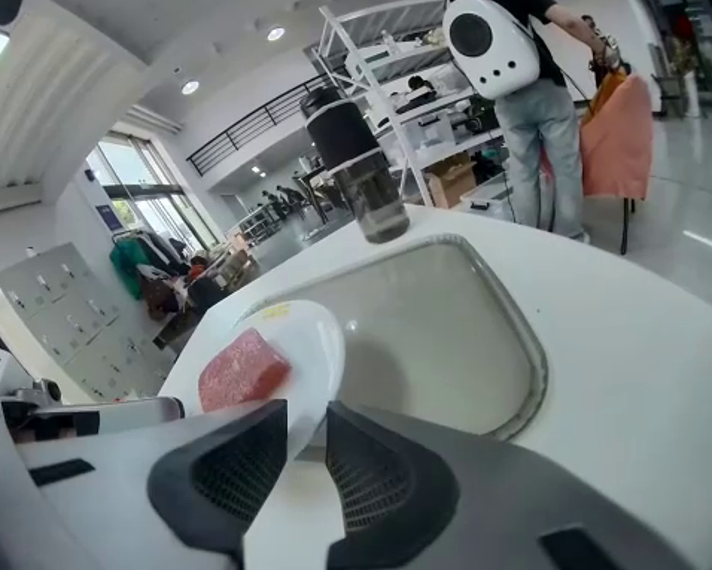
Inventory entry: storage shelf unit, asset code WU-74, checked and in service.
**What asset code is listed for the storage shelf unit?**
WU-74

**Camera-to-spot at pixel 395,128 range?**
about 138 cm

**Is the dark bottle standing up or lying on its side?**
Standing upright

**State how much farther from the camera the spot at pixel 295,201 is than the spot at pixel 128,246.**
about 230 cm

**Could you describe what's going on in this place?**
A gripper is reaching over a white surface in a bright, busy indoor workspace with shelves, lockers and large windows. A person in jeans stands in the background, and the view is tilted.

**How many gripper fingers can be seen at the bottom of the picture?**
Two

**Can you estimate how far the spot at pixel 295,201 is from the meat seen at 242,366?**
about 448 cm

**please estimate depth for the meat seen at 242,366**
about 13 cm

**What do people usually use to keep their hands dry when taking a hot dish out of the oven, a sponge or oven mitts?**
Oven mitts

